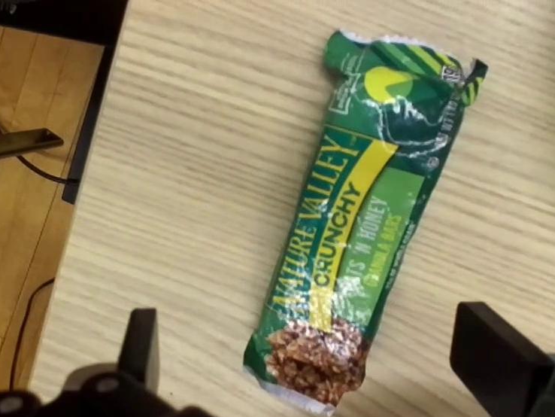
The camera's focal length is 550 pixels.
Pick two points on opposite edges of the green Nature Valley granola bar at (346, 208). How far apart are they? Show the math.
Physical span ≈ 13.1 cm
Edges: (274, 392), (412, 42)
Span in the image = √((412 − 274)² + (392 − 42)²) = 376 px
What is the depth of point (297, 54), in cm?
19.1
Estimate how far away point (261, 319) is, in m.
0.20
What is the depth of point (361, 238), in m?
0.18
